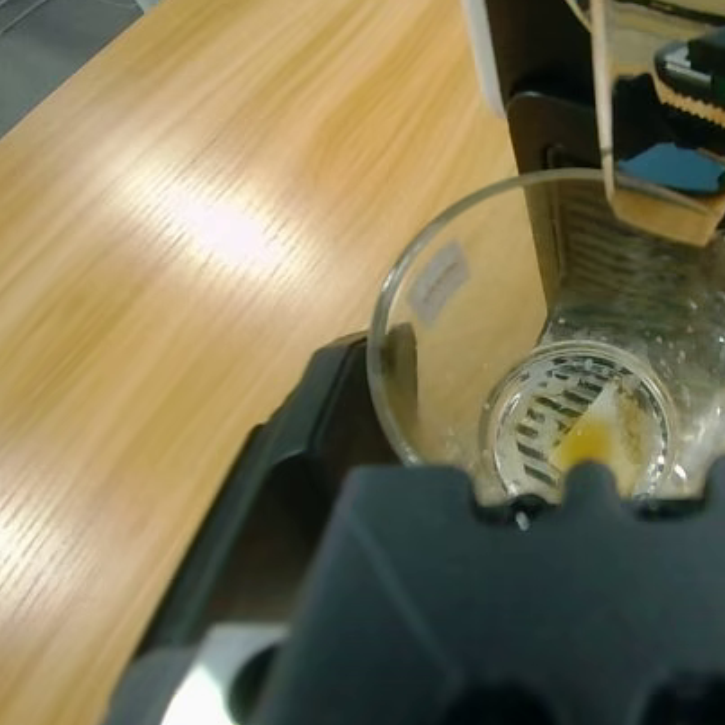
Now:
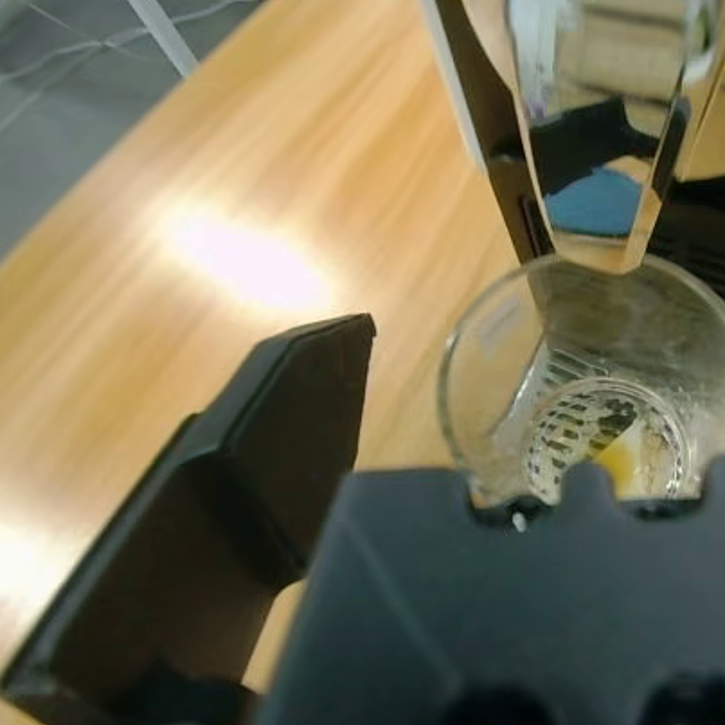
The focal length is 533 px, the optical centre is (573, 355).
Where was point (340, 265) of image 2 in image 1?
[315, 226]
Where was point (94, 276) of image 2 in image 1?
[30, 225]
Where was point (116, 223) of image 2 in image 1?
[58, 167]
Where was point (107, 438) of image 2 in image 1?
[36, 412]
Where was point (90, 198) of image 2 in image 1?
[31, 138]
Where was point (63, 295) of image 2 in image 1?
out of view
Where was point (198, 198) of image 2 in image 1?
[153, 143]
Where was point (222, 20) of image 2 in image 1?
out of view
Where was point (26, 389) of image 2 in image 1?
out of view
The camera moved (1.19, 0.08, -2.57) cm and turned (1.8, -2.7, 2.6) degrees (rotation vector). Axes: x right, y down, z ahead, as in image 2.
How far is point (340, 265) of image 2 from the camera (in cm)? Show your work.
Same point in image 1: (315, 226)
Lens distortion: small
Without the rotation = (315, 226) rotated by (-1.8, 2.7, -2.6) degrees = (342, 257)
Disparity in y = 257 − 265 = -8 px, too small to triangulate
Depth by eye ≈ 27.6 cm
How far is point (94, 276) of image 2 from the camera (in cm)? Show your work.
Same point in image 1: (30, 225)
Lens distortion: too large to triangulate
Depth by eye ≈ 28.5 cm
